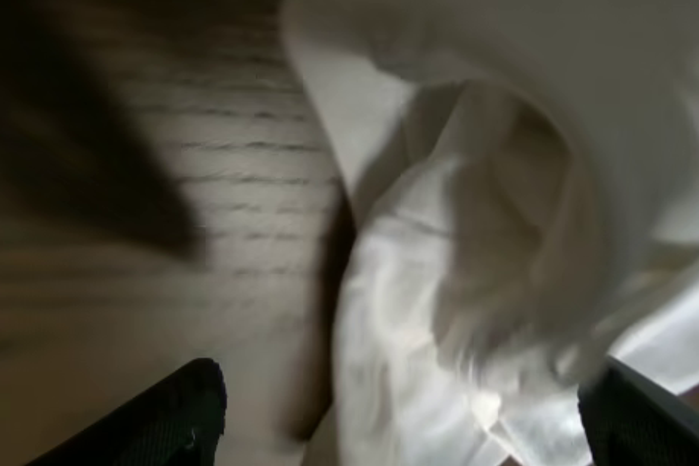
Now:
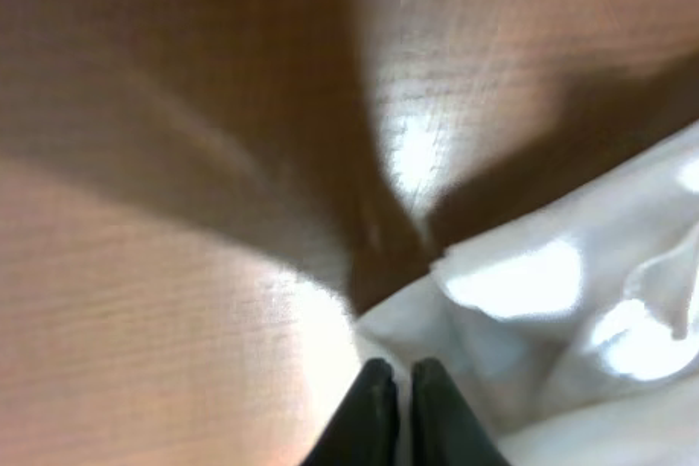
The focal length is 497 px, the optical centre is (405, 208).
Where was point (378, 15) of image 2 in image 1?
out of view
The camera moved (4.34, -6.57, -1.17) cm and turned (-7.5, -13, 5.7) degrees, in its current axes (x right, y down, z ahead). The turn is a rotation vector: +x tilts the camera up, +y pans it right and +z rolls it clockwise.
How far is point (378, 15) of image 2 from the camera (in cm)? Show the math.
Same point in image 1: out of view, so can't triangulate
Depth ≈ 6.7 cm
